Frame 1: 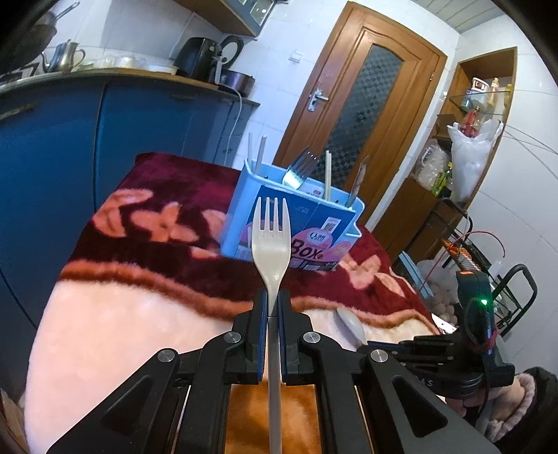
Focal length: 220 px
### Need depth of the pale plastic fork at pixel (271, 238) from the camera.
13.6cm.

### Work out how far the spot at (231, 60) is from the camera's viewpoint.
115.0cm.

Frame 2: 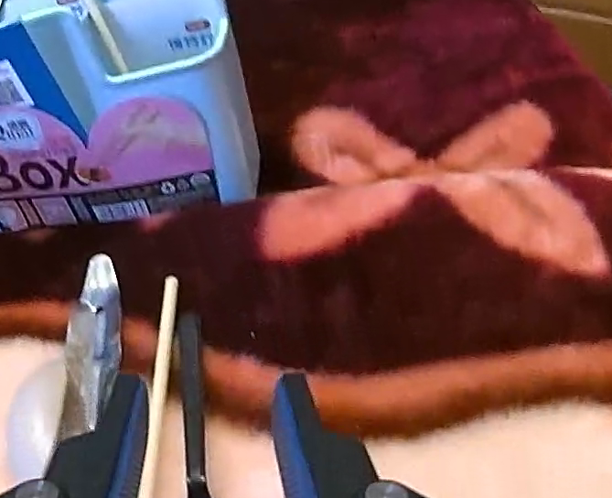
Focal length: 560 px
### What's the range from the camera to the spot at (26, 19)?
17.6cm.

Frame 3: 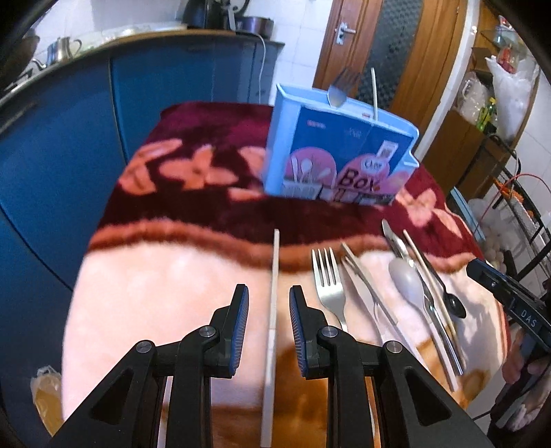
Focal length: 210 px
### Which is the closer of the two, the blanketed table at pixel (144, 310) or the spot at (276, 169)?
The blanketed table at pixel (144, 310).

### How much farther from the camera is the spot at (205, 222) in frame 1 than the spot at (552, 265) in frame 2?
11.0cm.

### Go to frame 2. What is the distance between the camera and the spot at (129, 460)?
8.6cm.

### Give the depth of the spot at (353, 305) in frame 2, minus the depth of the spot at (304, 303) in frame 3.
9.9cm.

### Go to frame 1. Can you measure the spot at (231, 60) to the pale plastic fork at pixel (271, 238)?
167.4cm.

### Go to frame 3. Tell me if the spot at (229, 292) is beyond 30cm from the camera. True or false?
False.

